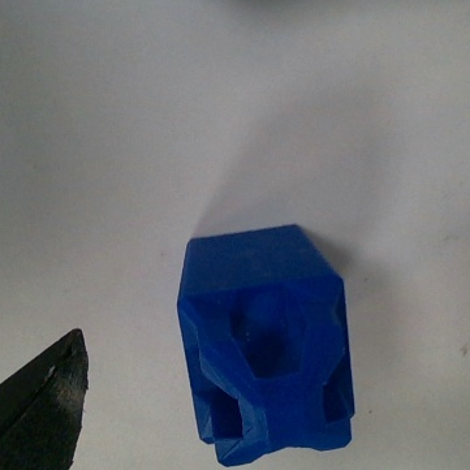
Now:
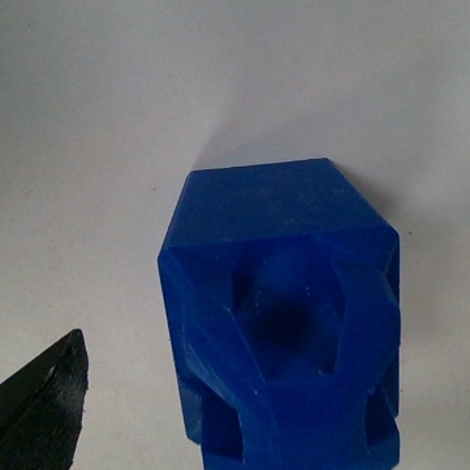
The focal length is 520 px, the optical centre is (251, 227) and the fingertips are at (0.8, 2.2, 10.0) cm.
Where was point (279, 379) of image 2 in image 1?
[264, 377]
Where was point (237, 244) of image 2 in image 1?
[231, 291]
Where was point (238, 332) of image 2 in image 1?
[236, 348]
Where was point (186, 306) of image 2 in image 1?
[199, 334]
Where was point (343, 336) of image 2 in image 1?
[303, 348]
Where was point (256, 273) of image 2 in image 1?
[246, 312]
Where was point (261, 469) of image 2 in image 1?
[255, 441]
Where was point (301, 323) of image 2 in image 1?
[279, 346]
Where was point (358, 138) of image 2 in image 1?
[320, 208]
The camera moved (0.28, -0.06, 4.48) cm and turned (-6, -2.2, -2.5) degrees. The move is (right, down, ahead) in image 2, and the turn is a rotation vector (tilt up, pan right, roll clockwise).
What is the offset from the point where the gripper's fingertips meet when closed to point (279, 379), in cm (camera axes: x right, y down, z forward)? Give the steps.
In image 1: (264, 377)
Lens distortion: small
Without the rotation = (264, 377) rotated by (6, 2.2, 2.5) degrees = (278, 321)
Shift in y = 321 − 379 = -58 px
Pixels from centre = 321 − 227 = 94 px
Depth = (focal length × move down − pixels from centre × move ahead) / shift = (520 × (-0.06) − 94 × 4.48) / (-58) = (-31.2 − 421.12) / (-58) = -452.32 / (-58) = 7.8 cm
Right of the camera = (x − centre x) × depth / focal length = (279 − 251) × 7.8 / 520 = 0.4 cm
Down from the camera = (y − centre y) × depth / focal length = (379 − 227) × 7.8 / 520 = 2.3 cm
Offset = (right, down, depth) − fingertips = (0.4, 2.3, 7.8) − (0.8, 2.2, 10.0) = (-0.4, 0.1, -2.2) cm
Between the fingers? maybe
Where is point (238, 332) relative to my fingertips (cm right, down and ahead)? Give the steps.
In image 1: (236, 348)
Lens distortion: small
Without the rotation = (236, 348) rotated by (6, 2.2, 2.5) degrees = (252, 291)
Shift in y = 291 − 332 = -41 px
Pixels from centre = 291 − 227 = 64 px
Depth = (focal length × move down − pixels from centre × move ahead) / shift = (520 × (-0.06) − 64 × 4.48) / (-41) = (-31.2 − 286.72) / (-41) = -317.92 / (-41) = 7.8 cm
Right of the camera = (x − centre x) × depth / focal length = (238 − 251) × 7.8 / 520 = -0.2 cm
Down from the camera = (y − centre y) × depth / focal length = (332 − 227) × 7.8 / 520 = 1.6 cm
Offset = (right, down, depth) − fingertips = (-0.2, 1.6, 7.8) − (0.8, 2.2, 10.0) = (-1.0, -0.6, -2.2) cm
Between the fingers? maybe
